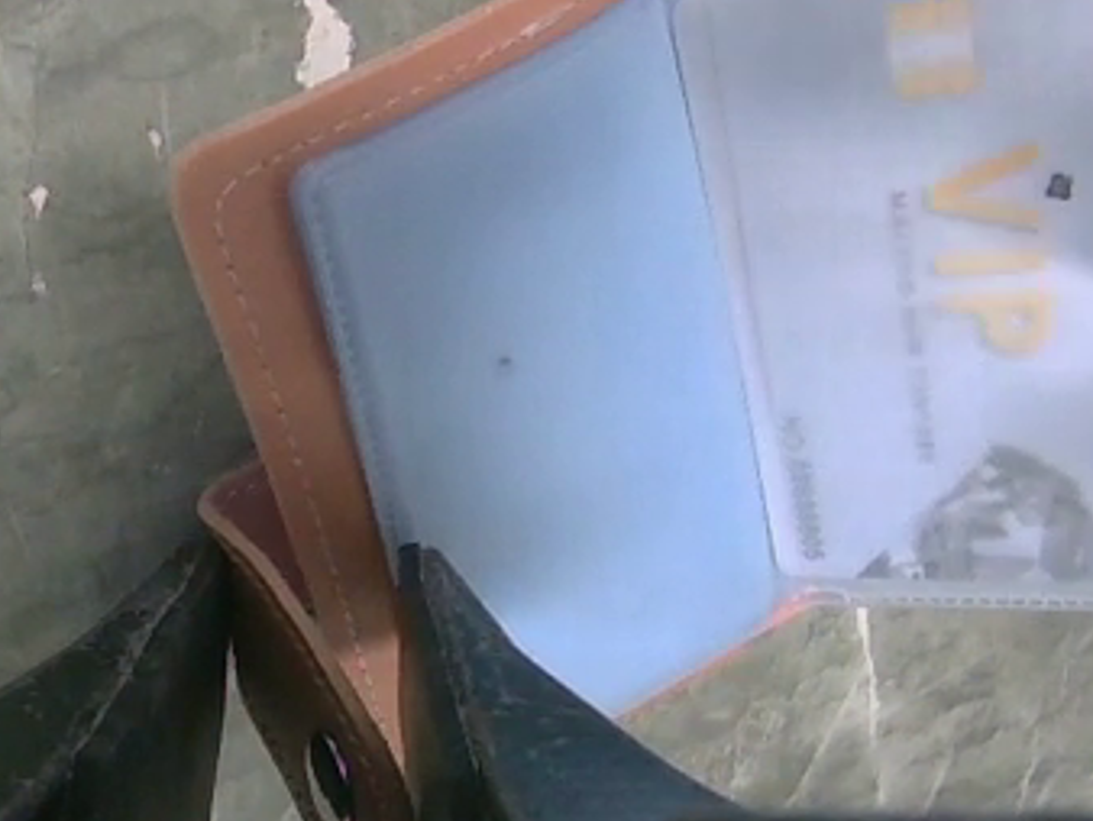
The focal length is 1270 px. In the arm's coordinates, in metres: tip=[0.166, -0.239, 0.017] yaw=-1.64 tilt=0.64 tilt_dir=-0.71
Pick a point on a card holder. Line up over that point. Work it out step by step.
Card holder: pixel (489, 295)
Where the gripper would land: (372, 584)
Gap right in the picture ≈ 0.013 m
Gap up in the picture ≈ 0.034 m
Picture right, in the arm's axes = (cos(yaw), sin(yaw)) = (cos(-1.64), sin(-1.64)) = (-0.069, -0.998)
Picture up, in the arm's axes = (-sin(yaw), cos(yaw)) = (0.998, -0.069)
Move = gap right × picture right + gap up × picture up = 0.013 × (-0.069, -0.998) + 0.034 × (0.998, -0.069) = (0.033, -0.015) m
Goal = tip + move = (0.166, -0.239) + (0.033, -0.015) = (0.199, -0.254) m
Distance to move = √(0.033² + (-0.015)²) = 0.036 m
Lined up to begin with (within 0.02 m)? 0.036 ≥ 0.02, so no
